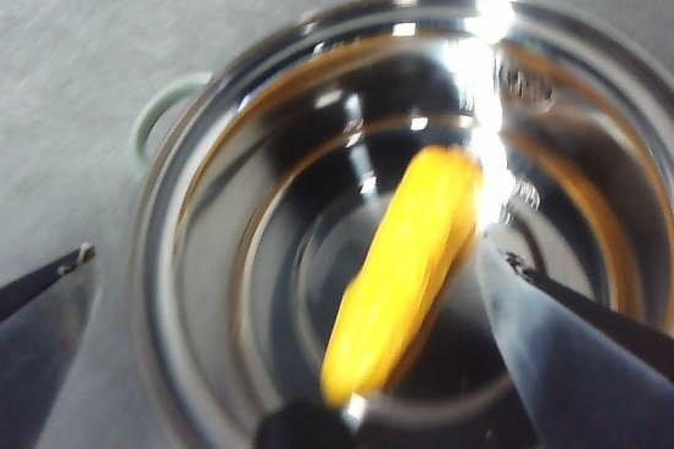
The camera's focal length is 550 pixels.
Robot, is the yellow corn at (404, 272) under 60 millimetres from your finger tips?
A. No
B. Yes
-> A. No
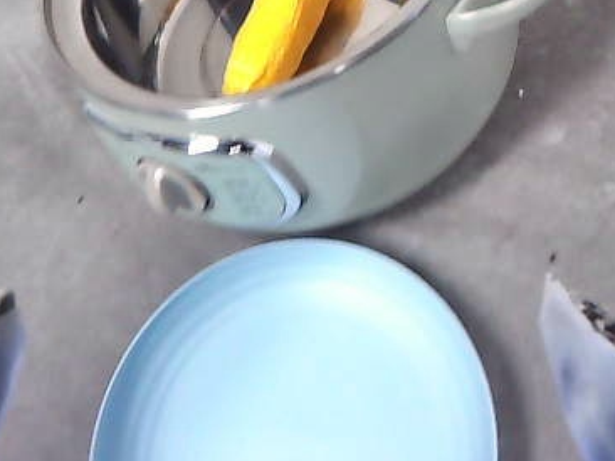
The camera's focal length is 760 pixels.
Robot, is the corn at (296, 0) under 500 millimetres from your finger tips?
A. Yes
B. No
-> A. Yes
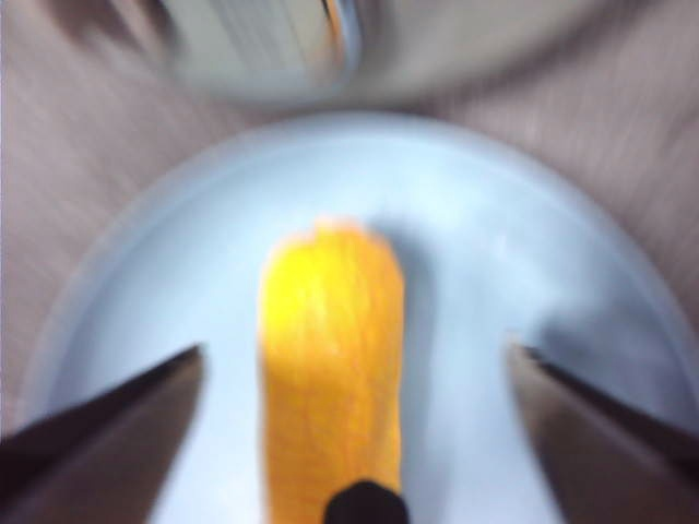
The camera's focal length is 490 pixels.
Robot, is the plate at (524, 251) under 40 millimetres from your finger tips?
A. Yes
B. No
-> B. No
